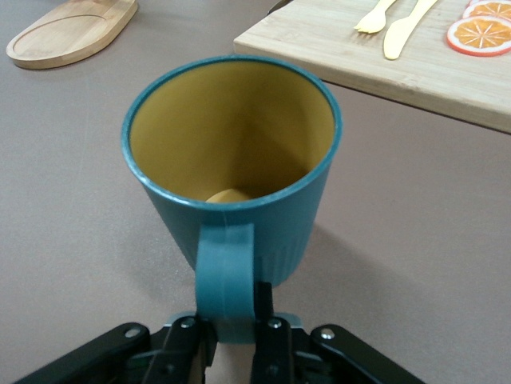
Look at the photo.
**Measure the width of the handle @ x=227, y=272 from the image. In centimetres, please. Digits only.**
1.7

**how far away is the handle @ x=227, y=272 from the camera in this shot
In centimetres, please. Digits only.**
9.2

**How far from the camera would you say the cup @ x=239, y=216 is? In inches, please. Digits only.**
3.7

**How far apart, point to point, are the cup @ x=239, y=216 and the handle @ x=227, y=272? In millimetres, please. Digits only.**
17

